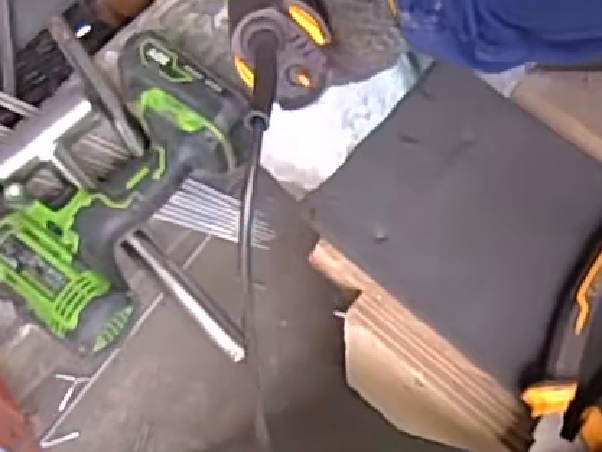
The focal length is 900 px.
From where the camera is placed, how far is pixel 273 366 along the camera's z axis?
0.786m

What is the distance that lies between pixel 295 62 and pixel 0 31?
0.649 m

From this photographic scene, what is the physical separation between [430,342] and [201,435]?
32.3 centimetres

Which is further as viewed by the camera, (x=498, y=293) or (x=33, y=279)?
(x=33, y=279)

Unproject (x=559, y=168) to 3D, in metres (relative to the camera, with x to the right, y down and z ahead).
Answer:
(0.149, -0.033, 0.540)

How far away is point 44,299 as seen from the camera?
64.2 centimetres

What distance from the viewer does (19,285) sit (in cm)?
64.8

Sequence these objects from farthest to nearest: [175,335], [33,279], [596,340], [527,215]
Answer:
[175,335] > [33,279] > [527,215] > [596,340]

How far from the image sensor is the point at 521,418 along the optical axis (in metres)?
0.495

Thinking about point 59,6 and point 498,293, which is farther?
point 59,6

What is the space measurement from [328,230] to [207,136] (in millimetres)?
187

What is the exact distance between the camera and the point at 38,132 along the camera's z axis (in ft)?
2.377

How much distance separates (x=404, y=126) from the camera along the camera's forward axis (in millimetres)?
547

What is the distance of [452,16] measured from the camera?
465mm

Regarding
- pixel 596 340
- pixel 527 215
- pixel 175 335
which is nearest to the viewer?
pixel 596 340

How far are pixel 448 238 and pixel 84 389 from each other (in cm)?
39.4

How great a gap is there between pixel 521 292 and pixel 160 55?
1.098ft

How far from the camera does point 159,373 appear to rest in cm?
78.4

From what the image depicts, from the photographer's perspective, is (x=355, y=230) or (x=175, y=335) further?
(x=175, y=335)

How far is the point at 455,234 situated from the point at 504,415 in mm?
105

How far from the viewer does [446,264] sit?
1.713 feet

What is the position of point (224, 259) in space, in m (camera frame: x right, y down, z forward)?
(-0.068, 0.029, 0.790)

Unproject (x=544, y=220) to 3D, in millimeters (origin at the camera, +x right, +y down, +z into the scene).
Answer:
(138, -3, 529)
